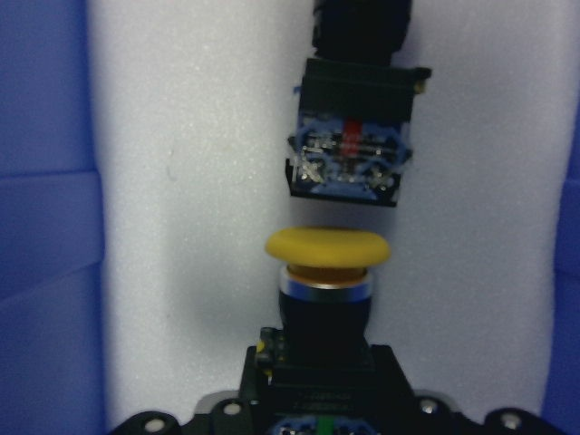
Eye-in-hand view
What's the camera's distance to the surface at x=403, y=140? Give it in cm. Number only.

12.5

Say how much deeper the surface at x=432, y=157 sits than the surface at x=294, y=141. Give it in cm. Number only.

3.3

What distance is the surface at x=62, y=33 from the camera at? Give it in cm. Number only.

14.0

quick check: the surface at x=367, y=228 or the surface at x=332, y=298 closer to cam?

surface at x=332, y=298

Please report the distance between the lens and the surface at x=215, y=274. Give it in cm. Number only.

17.0

